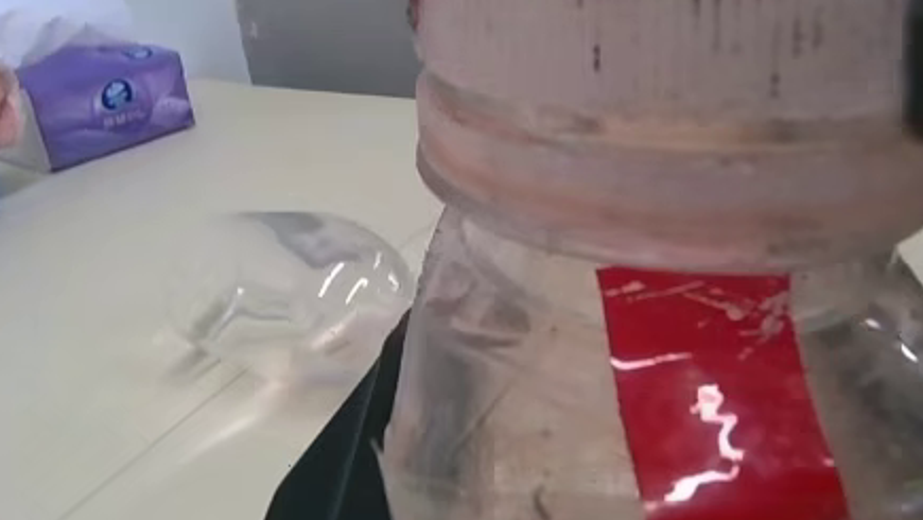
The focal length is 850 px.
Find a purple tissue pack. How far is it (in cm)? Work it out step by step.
Position in the image: (98, 100)
Edges: (69, 48), (102, 155)
Size in the image = √((102 − 69)² + (155 − 48)²) = 112 px
Actual size ≈ 8.4 cm
Depth = focal length × actual size ÷ size in the image = 850 × 8.4 ÷ 112 = 63.8 cm
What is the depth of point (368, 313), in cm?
33.0
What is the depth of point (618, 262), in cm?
5.9
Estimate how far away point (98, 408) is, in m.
0.33
